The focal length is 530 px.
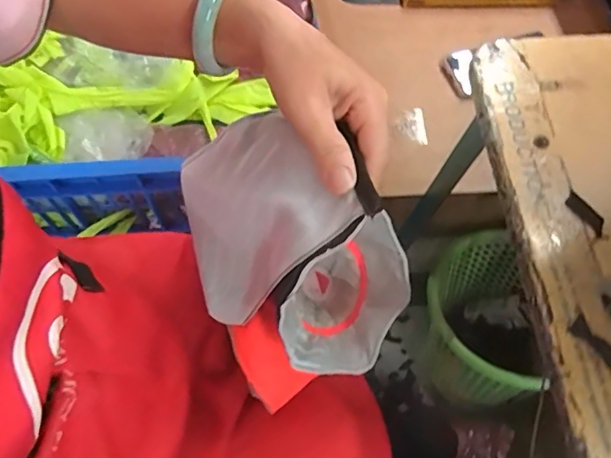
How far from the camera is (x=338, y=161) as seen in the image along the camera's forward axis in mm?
312

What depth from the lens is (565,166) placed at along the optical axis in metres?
0.413

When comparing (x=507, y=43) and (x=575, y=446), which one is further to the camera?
(x=507, y=43)

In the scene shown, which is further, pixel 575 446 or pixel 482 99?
pixel 482 99

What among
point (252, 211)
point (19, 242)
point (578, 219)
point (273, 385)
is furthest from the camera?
point (273, 385)

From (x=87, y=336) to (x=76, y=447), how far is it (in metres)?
0.090

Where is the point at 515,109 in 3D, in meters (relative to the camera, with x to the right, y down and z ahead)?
(0.175, -0.099, 0.438)

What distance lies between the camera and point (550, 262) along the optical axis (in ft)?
1.234

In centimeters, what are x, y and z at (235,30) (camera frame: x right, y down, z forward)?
(-4.6, -12.9, 34.3)

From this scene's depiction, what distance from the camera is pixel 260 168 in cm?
35.4

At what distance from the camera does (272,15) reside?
1.067 ft

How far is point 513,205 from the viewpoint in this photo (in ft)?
1.309

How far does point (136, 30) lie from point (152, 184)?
0.372 m

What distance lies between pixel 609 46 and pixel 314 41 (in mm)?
307

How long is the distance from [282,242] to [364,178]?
72mm

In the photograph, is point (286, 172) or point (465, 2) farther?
point (465, 2)

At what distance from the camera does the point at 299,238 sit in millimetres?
329

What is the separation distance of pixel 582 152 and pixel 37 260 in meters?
0.404

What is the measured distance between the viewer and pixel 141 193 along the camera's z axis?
758 millimetres

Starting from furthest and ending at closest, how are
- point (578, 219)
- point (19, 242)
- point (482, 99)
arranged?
1. point (482, 99)
2. point (578, 219)
3. point (19, 242)

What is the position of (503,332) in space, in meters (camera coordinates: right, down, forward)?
(0.368, 0.193, 0.983)

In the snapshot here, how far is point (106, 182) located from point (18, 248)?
1.475ft

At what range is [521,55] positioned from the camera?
46.2 centimetres
